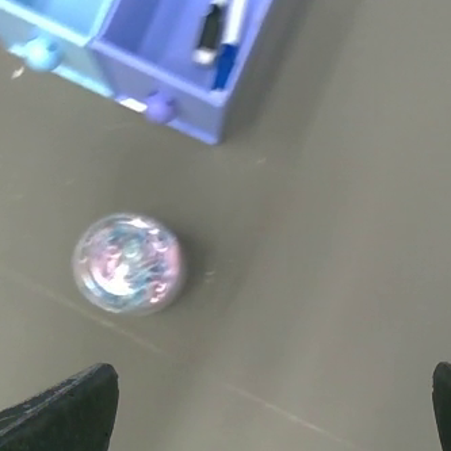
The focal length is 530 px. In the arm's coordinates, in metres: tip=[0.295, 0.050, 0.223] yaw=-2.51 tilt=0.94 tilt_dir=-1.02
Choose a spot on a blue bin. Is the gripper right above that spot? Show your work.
Blue bin: at (50, 29)
Where the gripper would land: (240, 351)
Error right in the image ≈ -0.105 m
Error up in the image ≈ 0.168 m
Image right, in the arm's axes = (cos(yaw), sin(yaw)) = (cos(-2.51), sin(-2.51)) = (-0.807, -0.590)
Image up, in the arm's axes = (-sin(yaw), cos(yaw)) = (0.590, -0.807)
Move = error right × image right + error up × image up = -0.105 × (-0.807, -0.590) + 0.168 × (0.590, -0.807) = (0.184, -0.074) m
New position = tip + move = (0.295, 0.050) + (0.184, -0.074) = (0.479, -0.024) m
Distance to move = √(0.184² + (-0.074)²) = 0.198 m
Lined up (within 0.02 m)? 0.198 ≥ 0.02, so no
